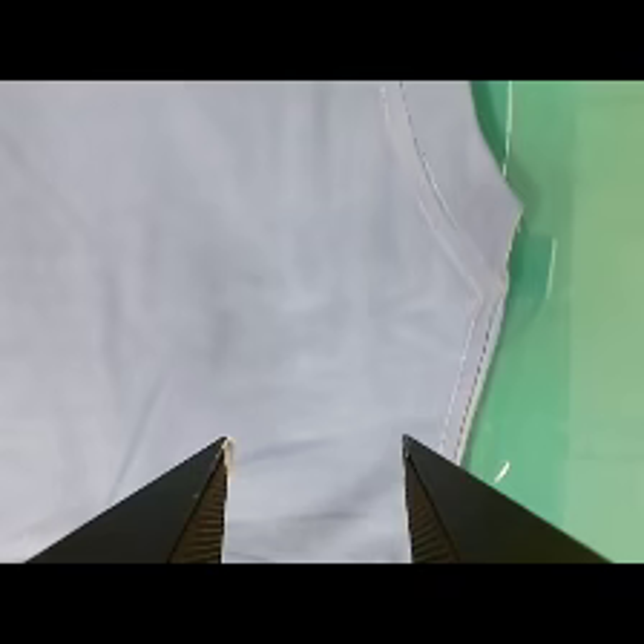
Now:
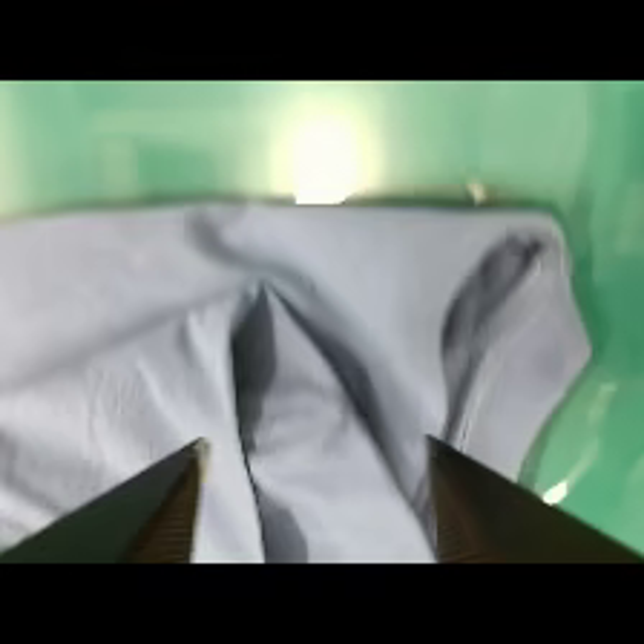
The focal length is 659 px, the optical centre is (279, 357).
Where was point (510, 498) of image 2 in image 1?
on the gripper
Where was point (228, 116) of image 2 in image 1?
out of view
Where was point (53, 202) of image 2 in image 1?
out of view
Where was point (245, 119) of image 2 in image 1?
out of view
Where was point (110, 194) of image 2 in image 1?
out of view
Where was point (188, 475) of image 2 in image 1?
on the gripper
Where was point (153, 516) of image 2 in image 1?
on the gripper
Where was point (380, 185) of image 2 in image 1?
out of view
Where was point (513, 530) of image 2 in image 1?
on the gripper
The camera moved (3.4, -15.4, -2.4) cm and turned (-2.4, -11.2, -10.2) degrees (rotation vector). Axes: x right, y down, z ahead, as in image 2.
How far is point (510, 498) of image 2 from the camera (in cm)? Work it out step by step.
In image 1: it moves with the camera, so can't triangulate
Depth ≈ 12.6 cm
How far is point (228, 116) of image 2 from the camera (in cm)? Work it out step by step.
In image 1: out of view, so can't triangulate
Depth ≈ 24.7 cm
